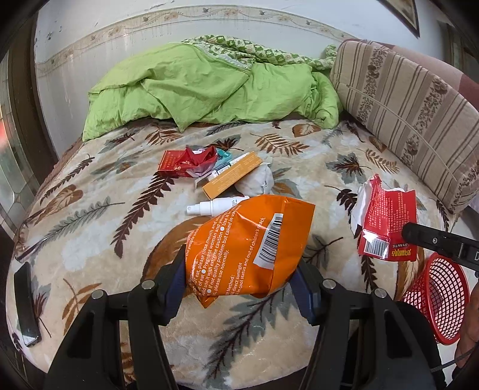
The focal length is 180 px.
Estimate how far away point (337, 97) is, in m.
0.614
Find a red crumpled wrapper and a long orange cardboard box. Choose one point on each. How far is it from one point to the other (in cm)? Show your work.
Red crumpled wrapper: at (197, 160), depth ≈ 33.2 cm
Long orange cardboard box: at (232, 175), depth ≈ 28.3 cm
Difference in the image plane ≈ 7.5 cm
Depth difference = 33.2 - 28.3 = 4.9 cm
Straight-line distance = √(difference in the image plane² + depth difference²) = √(7.5² + 4.9²) = 9.0 cm
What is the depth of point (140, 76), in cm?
45.0
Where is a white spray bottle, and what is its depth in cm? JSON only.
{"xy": [215, 206], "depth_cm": 27.9}
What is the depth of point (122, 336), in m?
0.137
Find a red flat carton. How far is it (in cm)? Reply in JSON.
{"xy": [171, 163], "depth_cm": 35.6}
